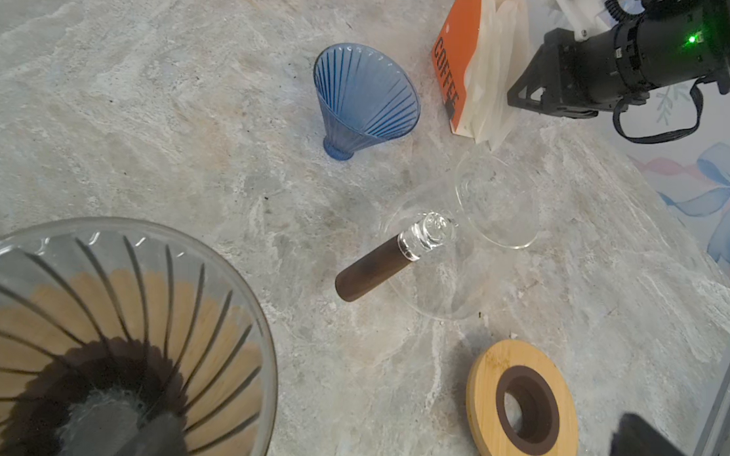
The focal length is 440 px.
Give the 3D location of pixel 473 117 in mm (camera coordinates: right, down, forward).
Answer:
(124, -118, 481)

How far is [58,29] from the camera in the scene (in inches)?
14.57

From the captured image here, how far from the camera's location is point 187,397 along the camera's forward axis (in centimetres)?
18.6

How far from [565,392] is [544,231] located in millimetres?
170

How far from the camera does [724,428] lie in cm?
45.6

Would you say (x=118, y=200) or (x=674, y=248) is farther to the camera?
(x=674, y=248)

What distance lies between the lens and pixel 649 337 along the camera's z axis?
47.0 centimetres

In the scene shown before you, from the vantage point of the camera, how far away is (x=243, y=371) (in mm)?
166

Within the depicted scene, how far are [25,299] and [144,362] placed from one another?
0.051m

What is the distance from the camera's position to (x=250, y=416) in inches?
6.21

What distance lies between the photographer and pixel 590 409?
0.403 meters

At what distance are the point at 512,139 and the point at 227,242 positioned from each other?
36.1cm

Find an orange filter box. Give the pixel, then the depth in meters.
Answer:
[449, 54], 0.494 meters

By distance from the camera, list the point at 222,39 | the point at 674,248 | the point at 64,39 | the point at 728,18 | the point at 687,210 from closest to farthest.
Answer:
the point at 728,18, the point at 64,39, the point at 222,39, the point at 674,248, the point at 687,210

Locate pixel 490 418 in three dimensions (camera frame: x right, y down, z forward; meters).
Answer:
(0.095, 0.131, 0.335)

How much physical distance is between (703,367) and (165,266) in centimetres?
56.6

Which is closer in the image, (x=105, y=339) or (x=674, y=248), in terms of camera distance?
(x=105, y=339)

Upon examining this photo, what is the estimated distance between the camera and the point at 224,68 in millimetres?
415
